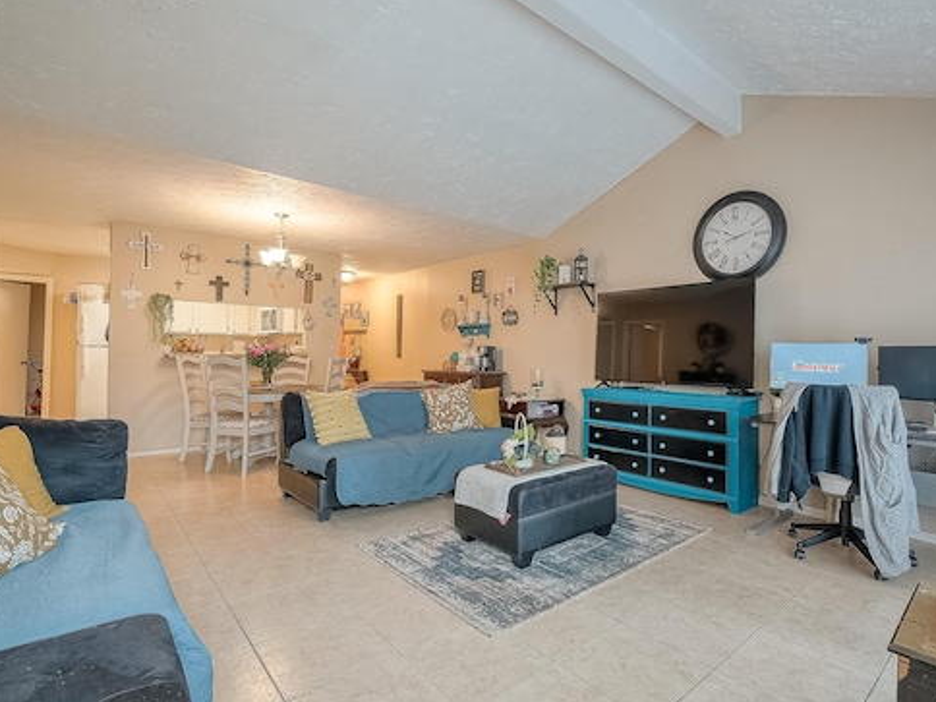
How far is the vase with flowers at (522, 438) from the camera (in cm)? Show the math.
Endpoints: (531, 423), (510, 470)
Physical size: about 30.0 cm
Size in the image = sqrt((531 - 510)^2 + (470 - 423)^2) = 51 px
Focal length: about 520 px
Depth = focal length * physical size / size in the image = 520 * 30.0 / 51 = 305.9 cm
